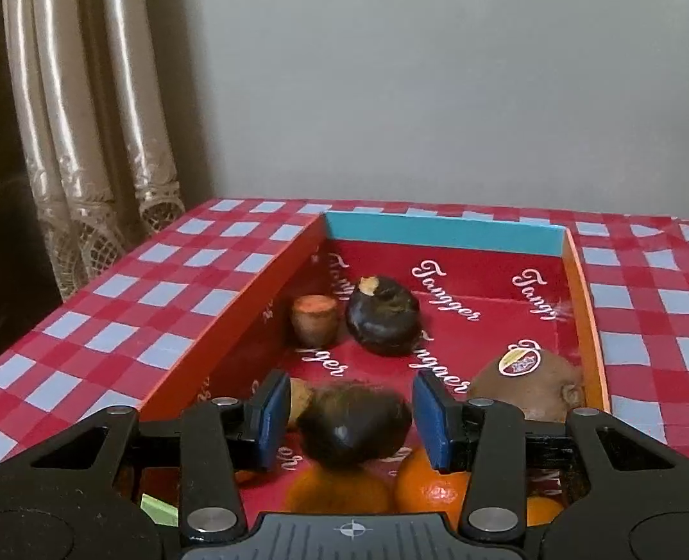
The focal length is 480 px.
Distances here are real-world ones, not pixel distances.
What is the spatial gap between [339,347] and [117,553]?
23.8 centimetres

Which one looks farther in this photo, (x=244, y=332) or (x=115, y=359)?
(x=115, y=359)

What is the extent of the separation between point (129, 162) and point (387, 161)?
1.060 feet

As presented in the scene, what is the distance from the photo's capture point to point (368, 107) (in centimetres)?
51.6

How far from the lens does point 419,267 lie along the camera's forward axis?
0.326m

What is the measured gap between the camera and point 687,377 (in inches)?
8.91

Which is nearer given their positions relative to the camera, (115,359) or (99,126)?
(115,359)

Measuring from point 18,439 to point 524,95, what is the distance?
529 millimetres

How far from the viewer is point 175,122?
1.985 feet

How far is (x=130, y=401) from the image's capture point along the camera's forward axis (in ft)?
0.838

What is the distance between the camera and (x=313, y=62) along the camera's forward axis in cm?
51.0

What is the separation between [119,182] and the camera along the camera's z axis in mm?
547

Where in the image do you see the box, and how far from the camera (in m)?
(238, 310), 0.235 m

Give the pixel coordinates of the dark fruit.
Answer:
(353,430)

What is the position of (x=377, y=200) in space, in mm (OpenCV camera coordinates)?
(39, -94, 565)

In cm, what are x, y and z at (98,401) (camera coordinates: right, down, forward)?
(-14.8, 7.4, 25.6)

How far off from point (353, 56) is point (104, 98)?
0.307m

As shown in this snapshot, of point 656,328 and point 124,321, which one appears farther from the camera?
point 124,321

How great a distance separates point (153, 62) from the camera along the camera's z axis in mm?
507
